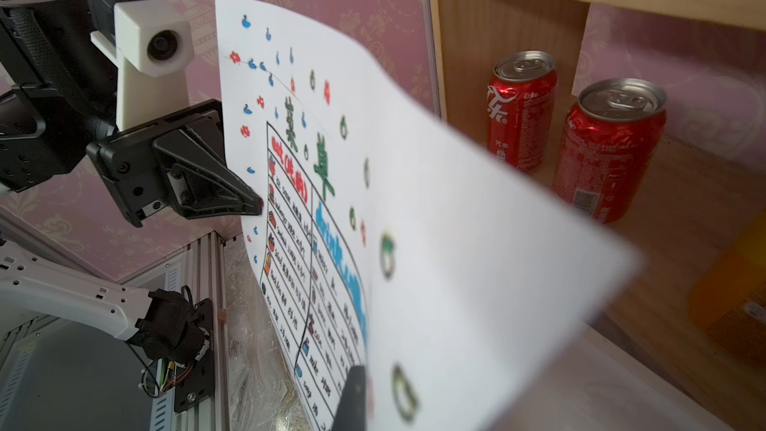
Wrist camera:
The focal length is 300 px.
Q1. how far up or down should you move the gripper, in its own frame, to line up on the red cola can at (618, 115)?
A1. 5 centimeters up

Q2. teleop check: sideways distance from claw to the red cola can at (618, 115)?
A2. 19 centimeters right

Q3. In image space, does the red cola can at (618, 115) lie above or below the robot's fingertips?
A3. above

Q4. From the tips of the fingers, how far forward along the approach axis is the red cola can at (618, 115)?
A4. 17 centimeters

